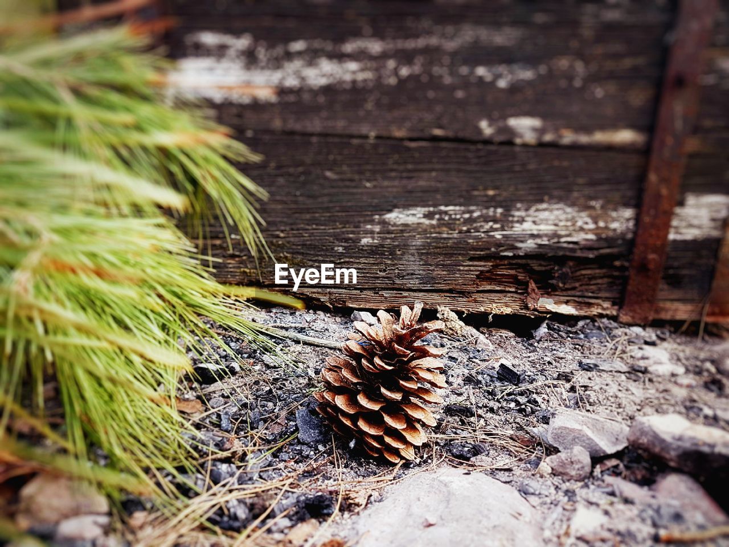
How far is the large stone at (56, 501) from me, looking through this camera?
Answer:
Approximately 25.9 cm.
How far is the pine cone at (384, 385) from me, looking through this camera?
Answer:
Approximately 31.8 cm.
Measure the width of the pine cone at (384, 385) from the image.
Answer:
roughly 6.8 cm
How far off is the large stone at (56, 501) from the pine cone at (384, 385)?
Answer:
They're about 16.9 cm apart.
